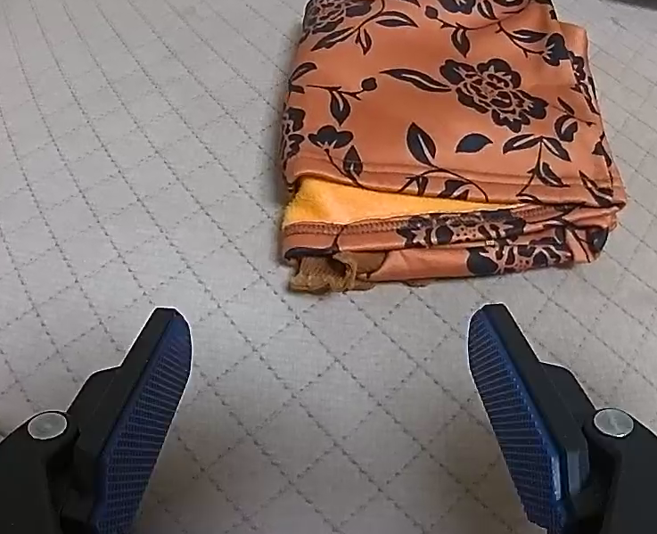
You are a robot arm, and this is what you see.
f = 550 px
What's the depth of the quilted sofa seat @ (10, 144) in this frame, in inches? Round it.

18 inches.

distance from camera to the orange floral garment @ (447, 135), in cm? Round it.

Its depth is about 38 centimeters.

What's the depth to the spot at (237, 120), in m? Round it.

Around 0.48 meters.

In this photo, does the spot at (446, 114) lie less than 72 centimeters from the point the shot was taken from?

yep

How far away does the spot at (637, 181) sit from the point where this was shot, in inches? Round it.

18 inches.

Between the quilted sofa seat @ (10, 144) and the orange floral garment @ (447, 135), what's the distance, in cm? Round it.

I get 39 centimeters.

